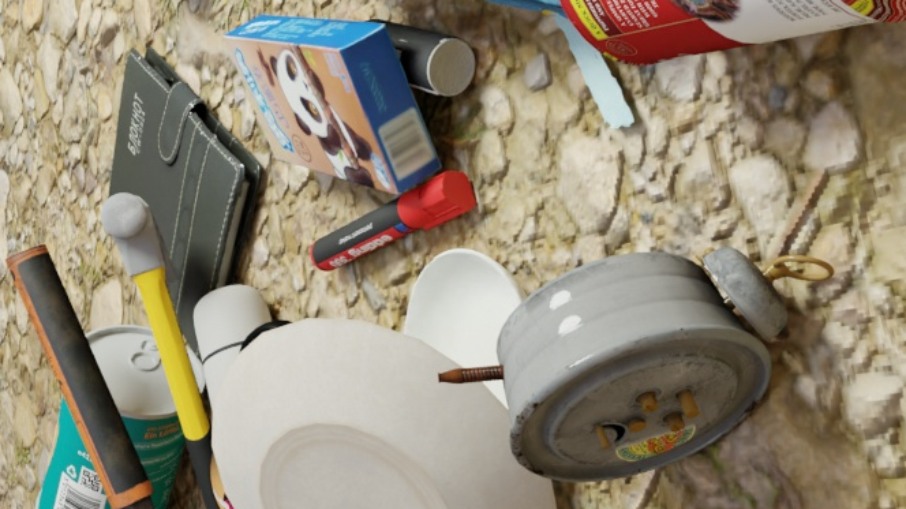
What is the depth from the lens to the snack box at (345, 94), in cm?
70.9
